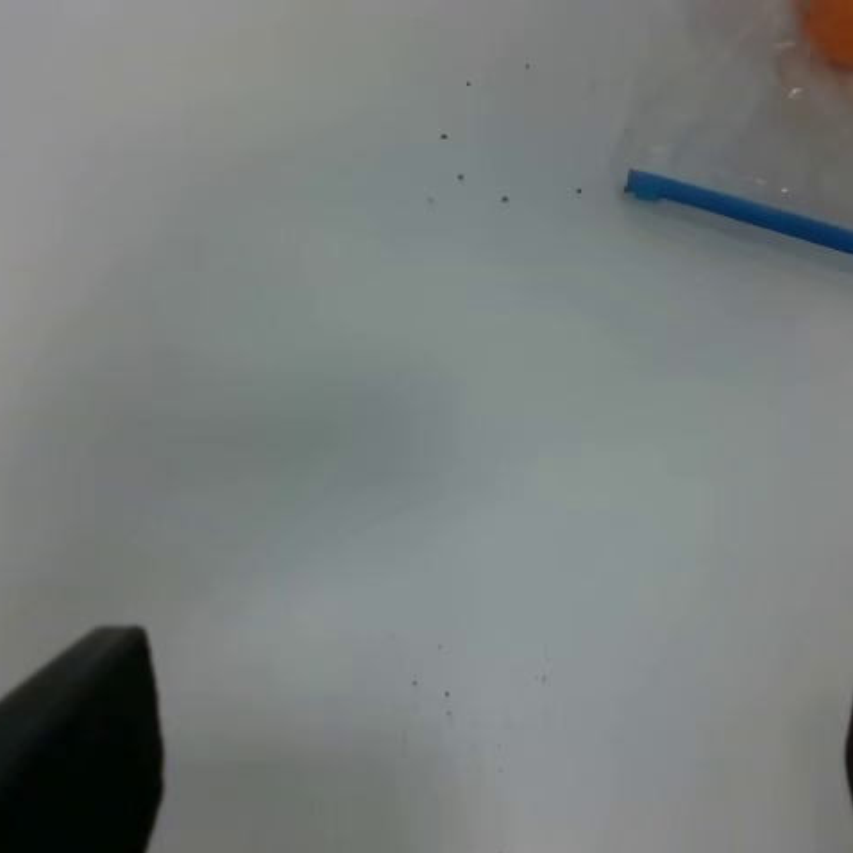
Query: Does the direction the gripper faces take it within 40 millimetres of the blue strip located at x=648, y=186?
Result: no
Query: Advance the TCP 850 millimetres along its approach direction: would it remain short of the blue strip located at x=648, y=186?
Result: no
